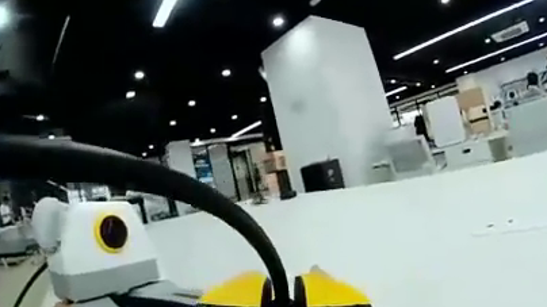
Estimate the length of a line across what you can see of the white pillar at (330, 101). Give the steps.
Actual span ≈ 142.8 cm
Endpoints: (274, 116), (382, 89)
Span in pixels = √((382 - 274)² + (116 - 89)²) = 111 px
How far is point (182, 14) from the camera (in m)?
3.028
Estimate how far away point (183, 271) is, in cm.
51.0
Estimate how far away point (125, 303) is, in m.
0.146
